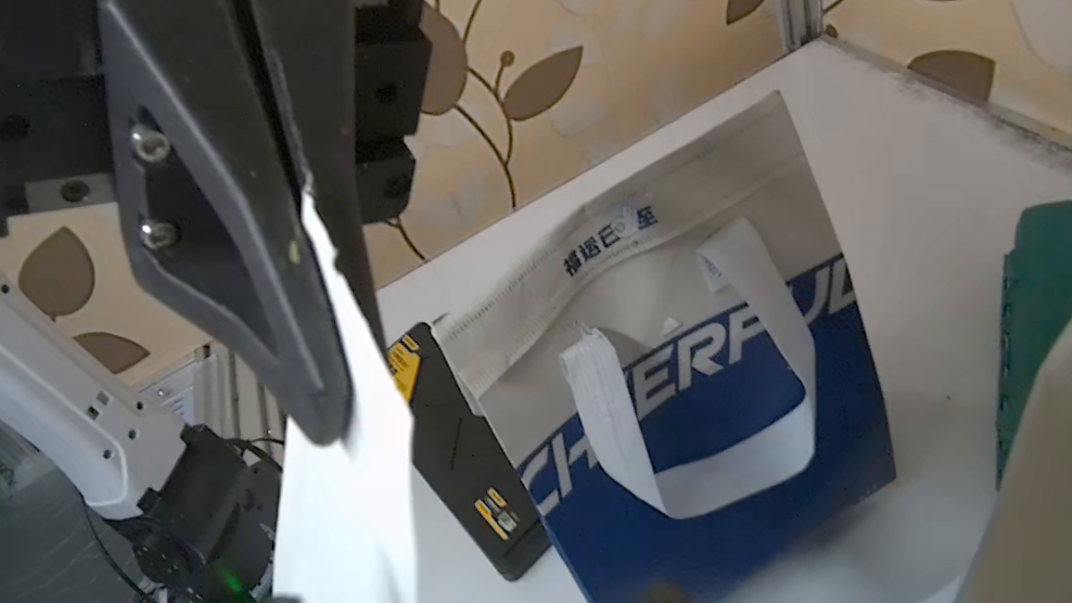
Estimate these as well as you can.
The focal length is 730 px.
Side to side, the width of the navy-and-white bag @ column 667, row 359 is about 0.187 m.
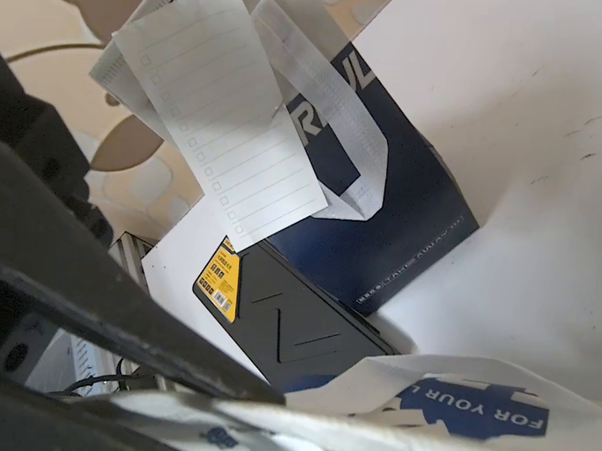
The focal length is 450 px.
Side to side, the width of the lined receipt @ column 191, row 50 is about 0.067 m.
